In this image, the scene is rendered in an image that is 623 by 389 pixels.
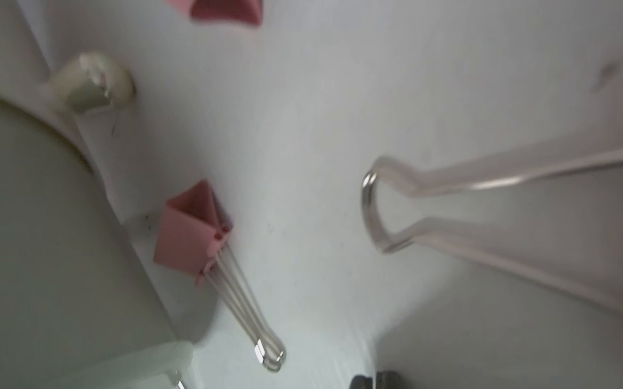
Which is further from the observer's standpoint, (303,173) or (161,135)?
(161,135)

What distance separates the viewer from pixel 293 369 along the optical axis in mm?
129

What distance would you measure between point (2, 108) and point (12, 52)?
31 millimetres

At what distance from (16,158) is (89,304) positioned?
0.189 ft

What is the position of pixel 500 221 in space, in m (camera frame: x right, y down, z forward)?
(0.036, 0.005, 0.057)

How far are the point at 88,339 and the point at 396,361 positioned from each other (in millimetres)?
95

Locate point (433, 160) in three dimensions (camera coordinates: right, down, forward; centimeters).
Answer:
(2.5, -0.6, 6.2)

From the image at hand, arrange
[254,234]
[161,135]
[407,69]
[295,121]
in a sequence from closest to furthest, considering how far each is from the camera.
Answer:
[407,69]
[295,121]
[254,234]
[161,135]

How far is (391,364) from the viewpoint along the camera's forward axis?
0.088 metres

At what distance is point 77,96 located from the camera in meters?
0.152

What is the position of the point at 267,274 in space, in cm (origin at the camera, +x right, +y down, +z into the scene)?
(-1.6, 2.8, 12.1)

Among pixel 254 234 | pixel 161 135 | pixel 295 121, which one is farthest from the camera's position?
pixel 161 135

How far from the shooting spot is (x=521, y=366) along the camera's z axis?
60 mm

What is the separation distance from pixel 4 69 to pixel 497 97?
0.180m

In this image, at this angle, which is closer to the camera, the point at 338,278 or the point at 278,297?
the point at 338,278

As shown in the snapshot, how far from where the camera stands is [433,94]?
0.192 ft

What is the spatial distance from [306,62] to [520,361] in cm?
7.8

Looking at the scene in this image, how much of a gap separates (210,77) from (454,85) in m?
0.081

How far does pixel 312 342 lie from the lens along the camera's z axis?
11.3cm

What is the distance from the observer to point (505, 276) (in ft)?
0.192

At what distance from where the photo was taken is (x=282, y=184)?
3.89 inches

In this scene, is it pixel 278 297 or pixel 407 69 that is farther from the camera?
pixel 278 297

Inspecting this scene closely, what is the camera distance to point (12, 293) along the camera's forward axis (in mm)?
98
